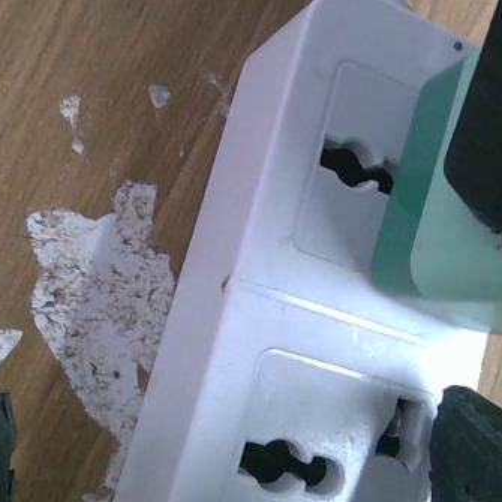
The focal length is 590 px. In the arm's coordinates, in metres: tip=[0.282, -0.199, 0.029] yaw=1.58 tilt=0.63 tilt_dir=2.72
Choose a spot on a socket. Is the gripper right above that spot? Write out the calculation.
Socket: pixel (277, 438)
Where the gripper would land: (218, 431)
Offset right in the image ≈ 0.007 m
Offset up in the image ≈ 0.000 m
Image right, in the arm's axes = (cos(yaw), sin(yaw)) = (cos(1.58), sin(1.58)) = (-0.009, 1.000)
Image up, in the arm's axes = (-sin(yaw), cos(yaw)) = (-1.000, -0.009)
Move = offset right × image right + offset up × image up = 0.007 × (-0.009, 1.000) + 0.000 × (-1.000, -0.009) = (0.000, 0.007) m
New position = tip + move = (0.282, -0.199) + (0.000, 0.007) = (0.282, -0.192) m
Length of the move = √(0.000² + 0.007²) = 0.007 m
Lined up (within 0.02 m)? 0.007 < 0.02, so yes
